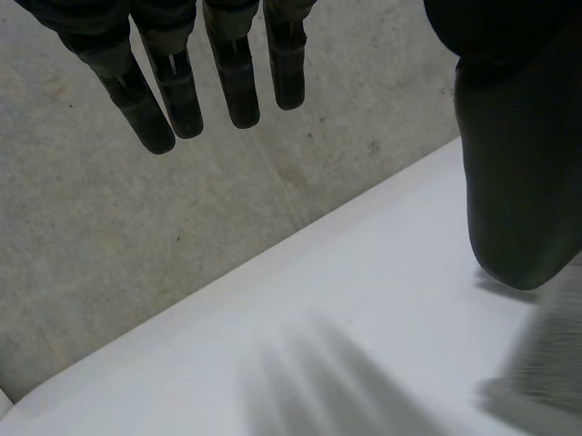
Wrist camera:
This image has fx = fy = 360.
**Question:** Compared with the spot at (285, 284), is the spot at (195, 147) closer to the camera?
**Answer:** No

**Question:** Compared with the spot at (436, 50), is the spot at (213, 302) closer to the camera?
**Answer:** Yes

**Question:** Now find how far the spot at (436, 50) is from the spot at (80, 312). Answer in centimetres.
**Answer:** Around 85 cm

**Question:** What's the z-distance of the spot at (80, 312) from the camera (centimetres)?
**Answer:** Around 60 cm

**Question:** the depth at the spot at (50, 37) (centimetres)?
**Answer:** Around 56 cm

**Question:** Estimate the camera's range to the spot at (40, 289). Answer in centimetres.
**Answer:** Around 58 cm

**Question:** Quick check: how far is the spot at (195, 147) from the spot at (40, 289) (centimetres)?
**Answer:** Around 35 cm

